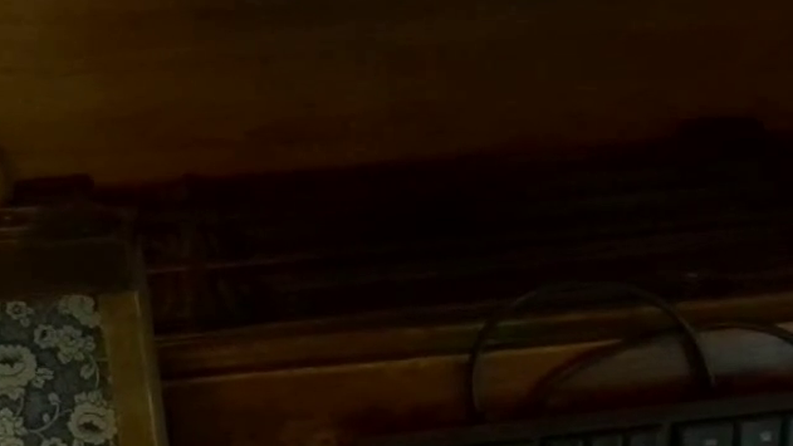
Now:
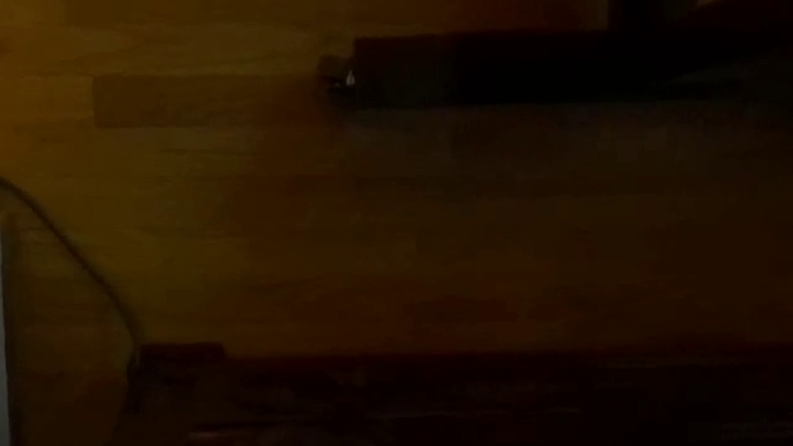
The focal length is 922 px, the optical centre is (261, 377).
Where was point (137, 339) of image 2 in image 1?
[10, 174]
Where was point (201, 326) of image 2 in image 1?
[67, 158]
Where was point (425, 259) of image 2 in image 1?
[265, 85]
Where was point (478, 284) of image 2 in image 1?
[314, 106]
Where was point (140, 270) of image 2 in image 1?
[5, 109]
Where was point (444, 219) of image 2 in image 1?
[279, 46]
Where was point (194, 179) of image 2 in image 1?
[45, 19]
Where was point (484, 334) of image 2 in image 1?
[323, 152]
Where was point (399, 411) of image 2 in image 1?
[203, 217]
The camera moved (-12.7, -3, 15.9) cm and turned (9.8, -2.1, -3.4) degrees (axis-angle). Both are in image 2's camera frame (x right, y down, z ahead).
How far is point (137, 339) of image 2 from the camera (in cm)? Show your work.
In image 1: (10, 174)
Lens distortion: small
Corrected for the turn = (10, 174) rotated by (-9.8, 2.1, 3.4) degrees = (59, 323)
Disparity in x = 59 - 137 = -78 px
Pixels from centre = 59 - 261 = -202 px
Depth = (focal length · move right - pixels from centre · move ahead) / disparity = (922 · (-12.7) - (-202) · 15.9) / (-78) = (-11709.4 - (-3211.8)) / (-78) = -8497.6 / (-78) = 108.9 cm
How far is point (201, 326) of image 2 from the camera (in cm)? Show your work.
In image 1: (67, 158)
Lens distortion: small
Corrected for the turn = (67, 158) rotated by (-9.8, 2.1, 3.4) degrees = (115, 311)
Disparity in x = 115 - 201 = -86 px
Pixels from centre = 115 - 261 = -146 px
Depth = (focal length · move right - pixels from centre · move ahead) / disparity = (922 · (-12.7) - (-146) · 15.9) / (-86) = (-11709.4 - (-2321.4)) / (-86) = -9388 / (-86) = 109.2 cm
